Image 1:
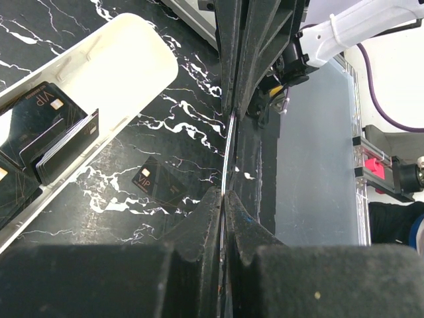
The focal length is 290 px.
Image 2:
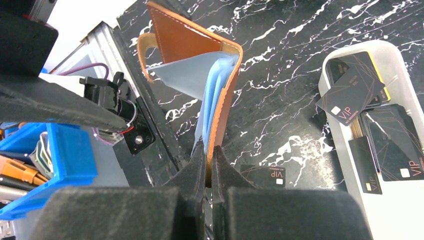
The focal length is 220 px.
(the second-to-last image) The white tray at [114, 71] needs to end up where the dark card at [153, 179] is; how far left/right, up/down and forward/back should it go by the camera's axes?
5.7 cm right, then 16.2 cm down, then 0.8 cm forward
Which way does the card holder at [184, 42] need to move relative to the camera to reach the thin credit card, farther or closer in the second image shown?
farther
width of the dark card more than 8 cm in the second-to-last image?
no
